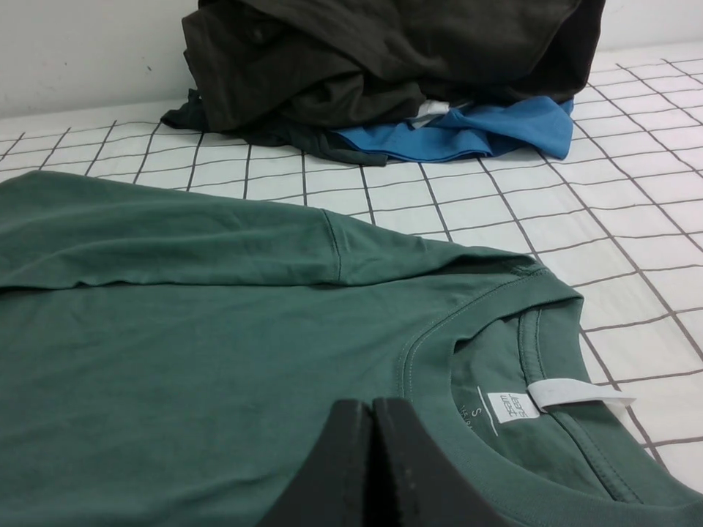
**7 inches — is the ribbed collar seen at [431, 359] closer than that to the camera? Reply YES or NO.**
NO

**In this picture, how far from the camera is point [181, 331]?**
15.5 inches.

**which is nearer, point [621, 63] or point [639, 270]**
Point [639, 270] is closer.

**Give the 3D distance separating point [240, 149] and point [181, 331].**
Roughly 10.4 inches in a straight line.

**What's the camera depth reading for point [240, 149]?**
24.1 inches or so.

